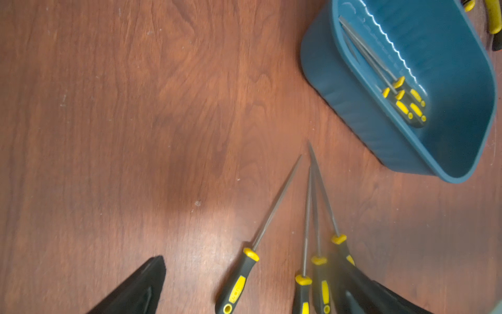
To line the hand up with the blue storage box @ (421, 35), how far left or right, and how far up or down?
Answer:
22.7cm right, 12.0cm up
How far should I advance the hand so its fingertips are level with the blue storage box @ (421, 35)?
Answer:
21.1cm
